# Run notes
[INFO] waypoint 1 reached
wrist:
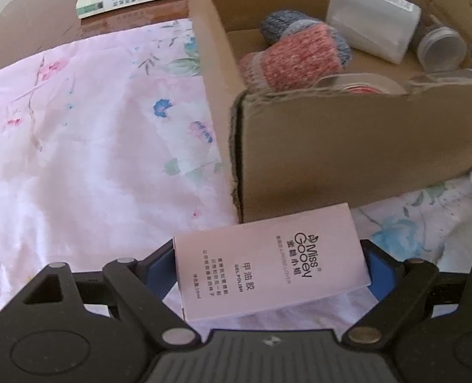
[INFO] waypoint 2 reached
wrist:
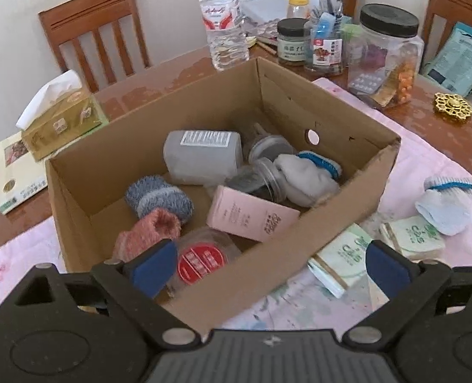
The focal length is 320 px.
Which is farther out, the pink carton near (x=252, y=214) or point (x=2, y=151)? point (x=2, y=151)
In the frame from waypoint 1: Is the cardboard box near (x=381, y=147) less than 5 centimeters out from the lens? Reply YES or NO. NO
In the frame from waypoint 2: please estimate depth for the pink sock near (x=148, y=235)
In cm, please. 27.4
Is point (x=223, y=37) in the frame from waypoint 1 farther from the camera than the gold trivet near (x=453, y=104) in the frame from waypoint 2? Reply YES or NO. NO
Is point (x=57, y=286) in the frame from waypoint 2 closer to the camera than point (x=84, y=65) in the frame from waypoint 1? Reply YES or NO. YES
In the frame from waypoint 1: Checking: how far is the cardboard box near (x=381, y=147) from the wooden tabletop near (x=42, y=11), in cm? 51.0
